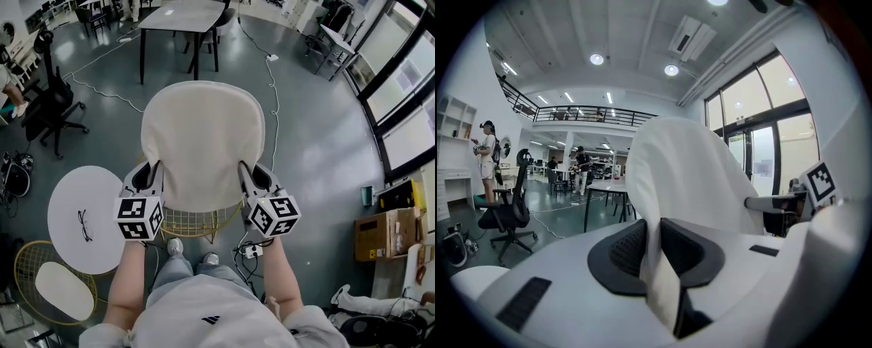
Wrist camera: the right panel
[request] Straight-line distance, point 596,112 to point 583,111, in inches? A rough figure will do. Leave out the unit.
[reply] 26
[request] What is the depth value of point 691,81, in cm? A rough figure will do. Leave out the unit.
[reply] 346
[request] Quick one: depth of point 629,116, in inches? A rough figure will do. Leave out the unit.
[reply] 157
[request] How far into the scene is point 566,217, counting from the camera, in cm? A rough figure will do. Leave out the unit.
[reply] 136
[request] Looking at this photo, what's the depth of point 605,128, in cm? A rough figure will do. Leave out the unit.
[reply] 352
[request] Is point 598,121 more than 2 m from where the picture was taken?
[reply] yes
